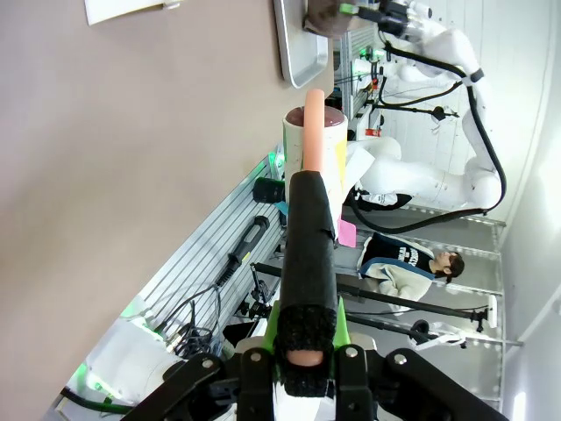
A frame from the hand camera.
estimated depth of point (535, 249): 2.55 metres
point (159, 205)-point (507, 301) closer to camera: point (159, 205)
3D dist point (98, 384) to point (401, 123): 3.87 metres
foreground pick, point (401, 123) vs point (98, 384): point (98, 384)
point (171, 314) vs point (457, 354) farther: point (457, 354)
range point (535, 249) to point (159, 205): 3.54 metres
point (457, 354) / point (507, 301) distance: 1.09 metres
